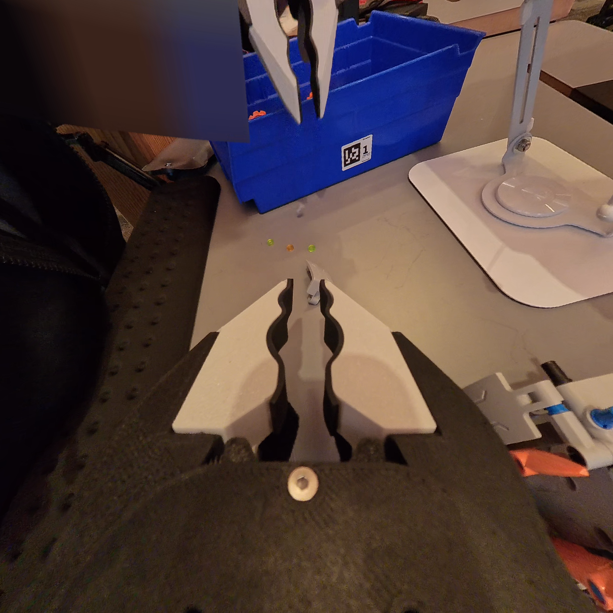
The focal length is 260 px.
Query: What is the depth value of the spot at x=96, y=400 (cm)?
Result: I'd say 19.7 cm.
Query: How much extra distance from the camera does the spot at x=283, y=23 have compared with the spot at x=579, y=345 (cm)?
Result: 47.2 cm, approximately.
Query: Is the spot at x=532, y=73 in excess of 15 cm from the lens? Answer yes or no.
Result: yes
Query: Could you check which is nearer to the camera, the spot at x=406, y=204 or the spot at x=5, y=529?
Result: The closer one is the spot at x=5, y=529.
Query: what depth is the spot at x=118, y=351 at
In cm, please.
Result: 21.9 cm or so.
